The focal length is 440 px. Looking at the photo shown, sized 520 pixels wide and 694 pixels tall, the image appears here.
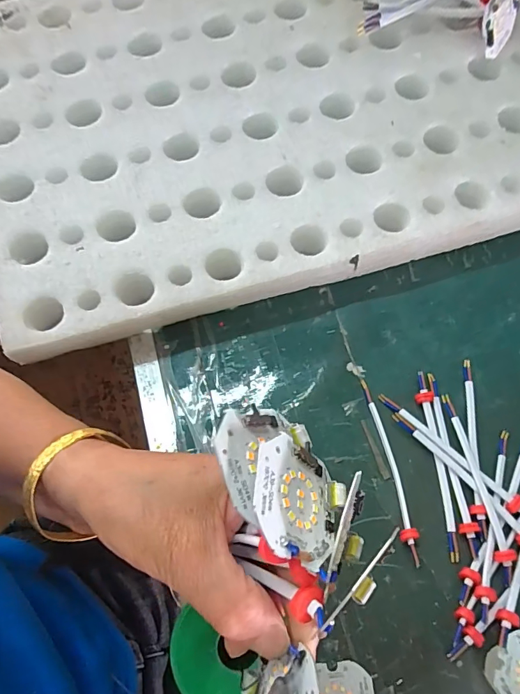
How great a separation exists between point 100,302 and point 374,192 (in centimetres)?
23.5

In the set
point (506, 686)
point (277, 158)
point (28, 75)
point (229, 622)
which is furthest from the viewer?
point (28, 75)

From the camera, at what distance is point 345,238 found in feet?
1.211

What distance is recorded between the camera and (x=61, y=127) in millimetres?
424

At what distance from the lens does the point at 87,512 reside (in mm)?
170

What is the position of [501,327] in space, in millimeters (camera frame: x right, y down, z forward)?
(201, -9, 375)

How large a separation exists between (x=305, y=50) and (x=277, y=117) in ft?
0.276

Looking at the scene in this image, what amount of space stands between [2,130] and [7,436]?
0.311 meters

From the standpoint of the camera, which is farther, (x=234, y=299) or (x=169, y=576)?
(x=234, y=299)

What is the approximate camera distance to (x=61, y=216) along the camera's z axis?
38.0 cm

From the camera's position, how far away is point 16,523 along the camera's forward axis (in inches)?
17.85

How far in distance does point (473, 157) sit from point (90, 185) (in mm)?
318

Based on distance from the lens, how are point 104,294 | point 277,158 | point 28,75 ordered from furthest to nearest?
1. point 28,75
2. point 277,158
3. point 104,294

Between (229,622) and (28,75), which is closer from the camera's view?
(229,622)

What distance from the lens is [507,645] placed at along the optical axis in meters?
0.241

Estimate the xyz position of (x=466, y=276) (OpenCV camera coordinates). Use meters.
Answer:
(0.179, -0.053, 0.401)

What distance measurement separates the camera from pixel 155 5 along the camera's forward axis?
0.490m

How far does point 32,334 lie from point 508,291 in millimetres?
385

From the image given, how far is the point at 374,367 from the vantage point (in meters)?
0.355

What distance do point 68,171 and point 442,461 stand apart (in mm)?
376

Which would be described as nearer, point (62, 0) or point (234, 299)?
point (234, 299)

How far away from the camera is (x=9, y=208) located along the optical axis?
1.257ft

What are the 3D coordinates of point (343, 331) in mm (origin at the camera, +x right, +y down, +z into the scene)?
(69, -6, 373)
